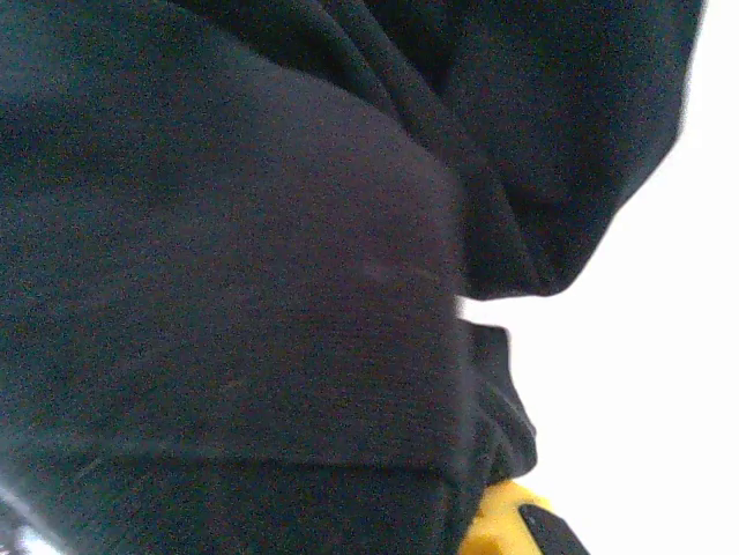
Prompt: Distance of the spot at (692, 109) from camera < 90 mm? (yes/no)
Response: no

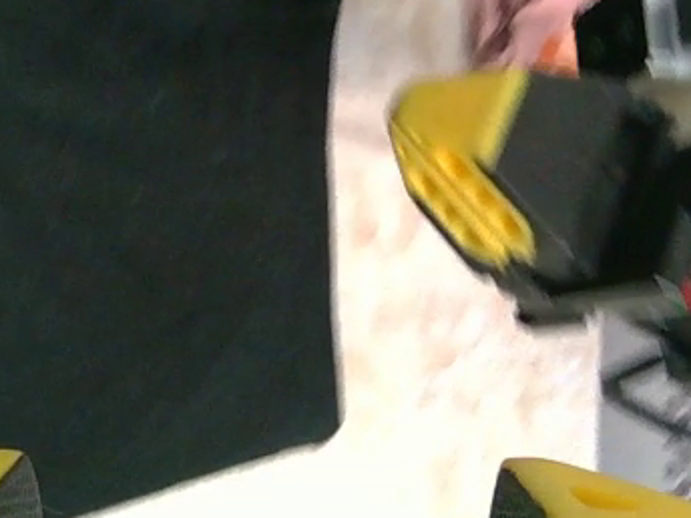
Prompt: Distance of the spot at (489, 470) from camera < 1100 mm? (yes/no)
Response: yes

